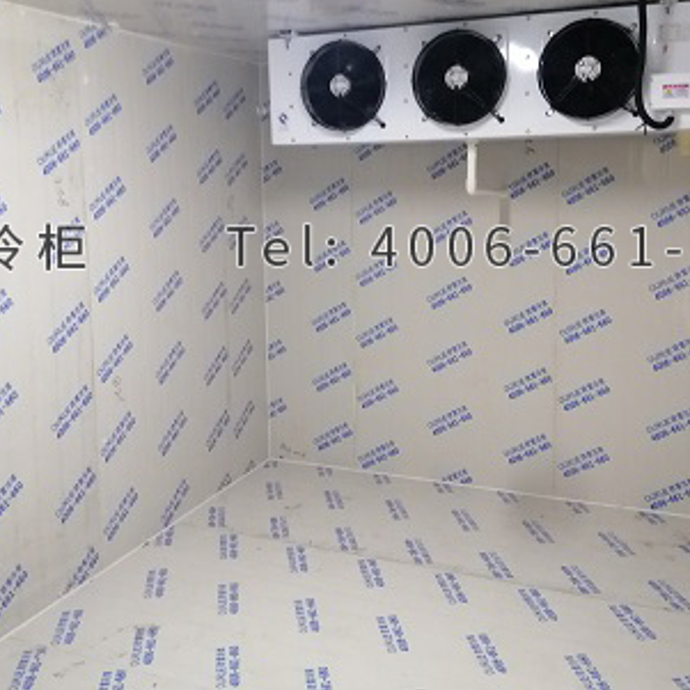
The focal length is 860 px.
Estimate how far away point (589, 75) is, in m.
2.869
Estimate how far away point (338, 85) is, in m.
3.225
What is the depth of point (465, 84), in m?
3.047
